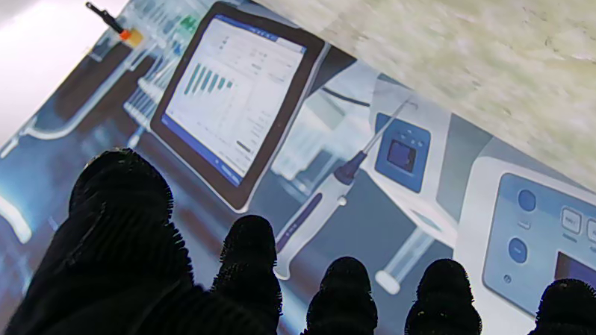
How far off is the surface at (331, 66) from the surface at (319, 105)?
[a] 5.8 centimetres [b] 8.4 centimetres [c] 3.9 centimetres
b
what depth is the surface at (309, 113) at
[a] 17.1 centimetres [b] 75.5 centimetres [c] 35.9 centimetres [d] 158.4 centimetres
b
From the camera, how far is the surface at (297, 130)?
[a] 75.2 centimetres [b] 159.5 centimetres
a
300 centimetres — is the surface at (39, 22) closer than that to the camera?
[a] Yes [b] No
a
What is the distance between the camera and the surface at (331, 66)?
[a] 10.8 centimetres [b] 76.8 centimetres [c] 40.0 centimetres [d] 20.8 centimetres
b
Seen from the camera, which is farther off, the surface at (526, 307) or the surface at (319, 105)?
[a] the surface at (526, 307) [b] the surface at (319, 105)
b
